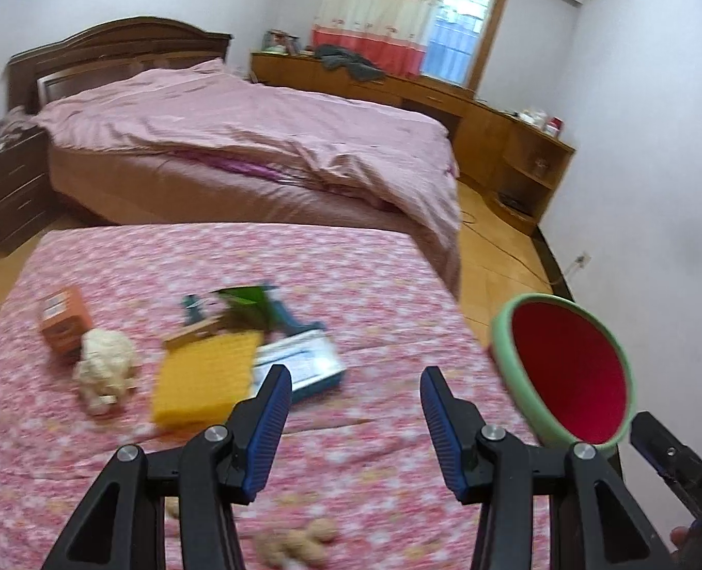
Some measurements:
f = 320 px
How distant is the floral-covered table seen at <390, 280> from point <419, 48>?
320.4 cm
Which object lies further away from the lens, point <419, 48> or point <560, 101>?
point <419, 48>
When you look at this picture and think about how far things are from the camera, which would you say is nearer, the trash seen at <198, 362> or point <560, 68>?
the trash seen at <198, 362>
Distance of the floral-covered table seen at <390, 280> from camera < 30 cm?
no
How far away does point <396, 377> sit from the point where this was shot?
26.8 cm
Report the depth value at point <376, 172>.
72.3 cm
